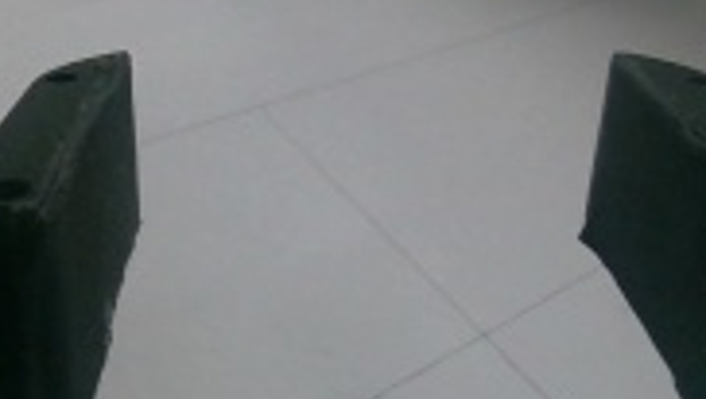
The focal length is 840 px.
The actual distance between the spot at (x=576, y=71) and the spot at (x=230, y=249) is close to 14 centimetres.
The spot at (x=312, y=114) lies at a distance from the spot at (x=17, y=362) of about 16 centimetres.
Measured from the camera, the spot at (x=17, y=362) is 8 centimetres away.
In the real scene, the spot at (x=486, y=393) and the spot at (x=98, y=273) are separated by 11 centimetres, point to point.
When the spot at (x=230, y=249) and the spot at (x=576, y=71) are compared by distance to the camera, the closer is the spot at (x=230, y=249).
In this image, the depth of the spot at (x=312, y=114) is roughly 24 centimetres.
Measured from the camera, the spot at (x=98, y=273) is 9 centimetres away.
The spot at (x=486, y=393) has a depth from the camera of 18 centimetres.
